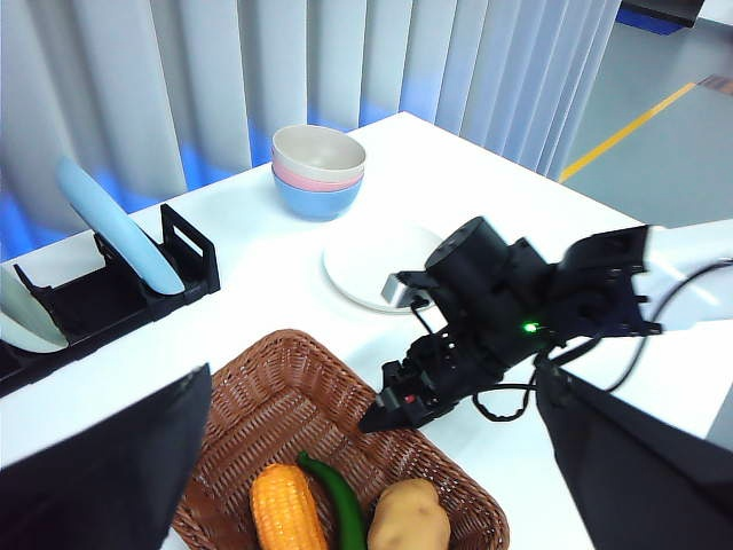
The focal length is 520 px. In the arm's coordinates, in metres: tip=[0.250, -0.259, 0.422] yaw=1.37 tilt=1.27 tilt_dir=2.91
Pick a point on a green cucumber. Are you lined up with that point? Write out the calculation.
Green cucumber: pixel (338, 499)
Spot straight below the gripper: below the image
Offset right in the image ≈ -0.002 m
Offset up in the image ≈ 0.167 m
Image right, in the arm's axes = (cos(yaw), sin(yaw)) = (cos(1.37), sin(1.37)) = (0.199, 0.980)
Image up, in the arm's axes = (-sin(yaw), cos(yaw)) = (-0.980, 0.199)
Move = offset right × image right + offset up × image up = -0.002 × (0.199, 0.980) + 0.167 × (-0.980, 0.199) = (-0.164, 0.031) m
Goal = tip + move = (0.250, -0.259) + (-0.164, 0.031) = (0.086, -0.228) m
Distance to move = √((-0.164)² + 0.031²) = 0.167 m
Lined up (within 0.02 m)? 0.167 ≥ 0.02, so no
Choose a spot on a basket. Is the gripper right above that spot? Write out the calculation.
Basket: pixel (288, 345)
Spot straight below the gripper: below the image
Offset right in the image ≈ -0.066 m
Offset up in the image ≈ 0.306 m
Image right, in the arm's axes = (cos(yaw), sin(yaw)) = (cos(1.37), sin(1.37)) = (0.199, 0.980)
Image up, in the arm's axes = (-sin(yaw), cos(yaw)) = (-0.980, 0.199)
Move = offset right × image right + offset up × image up = -0.066 × (0.199, 0.980) + 0.306 × (-0.980, 0.199) = (-0.313, -0.004) m
Goal = tip + move = (0.250, -0.259) + (-0.313, -0.004) = (-0.063, -0.263) m
Distance to move = √((-0.313)² + (-0.004)²) = 0.313 m
Lined up (within 0.02 m)? 0.313 ≥ 0.02, so no
